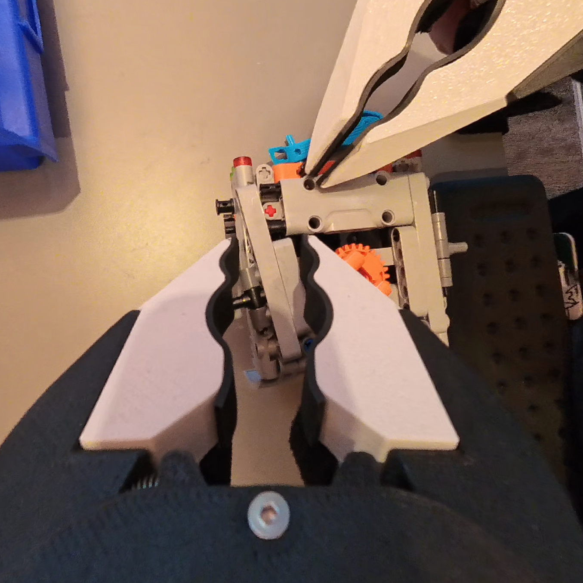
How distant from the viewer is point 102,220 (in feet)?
0.693

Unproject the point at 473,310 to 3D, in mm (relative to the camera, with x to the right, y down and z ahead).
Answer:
(131, 12, 262)

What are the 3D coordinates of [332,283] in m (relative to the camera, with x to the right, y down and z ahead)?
(0.012, -0.003, 0.105)

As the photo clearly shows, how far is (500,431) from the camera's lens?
0.222 ft

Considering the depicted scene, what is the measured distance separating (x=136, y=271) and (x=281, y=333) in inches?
5.03

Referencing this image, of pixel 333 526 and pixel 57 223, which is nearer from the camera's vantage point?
pixel 333 526

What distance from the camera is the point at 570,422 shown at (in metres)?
0.281

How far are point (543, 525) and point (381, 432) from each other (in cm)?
2.5

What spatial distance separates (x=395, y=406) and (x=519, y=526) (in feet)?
0.078

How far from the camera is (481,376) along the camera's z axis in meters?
0.263

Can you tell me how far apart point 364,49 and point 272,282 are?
3.40 inches

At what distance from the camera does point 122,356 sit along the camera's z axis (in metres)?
0.078

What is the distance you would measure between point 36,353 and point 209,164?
0.160m

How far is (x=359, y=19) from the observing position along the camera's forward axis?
111 millimetres

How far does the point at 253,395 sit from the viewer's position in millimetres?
238

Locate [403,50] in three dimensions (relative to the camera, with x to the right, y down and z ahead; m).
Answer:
(0.036, -0.079, 0.111)

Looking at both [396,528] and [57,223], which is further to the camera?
[57,223]

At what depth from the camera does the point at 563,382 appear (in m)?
0.279

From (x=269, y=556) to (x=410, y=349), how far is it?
0.172ft

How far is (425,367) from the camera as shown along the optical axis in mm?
80
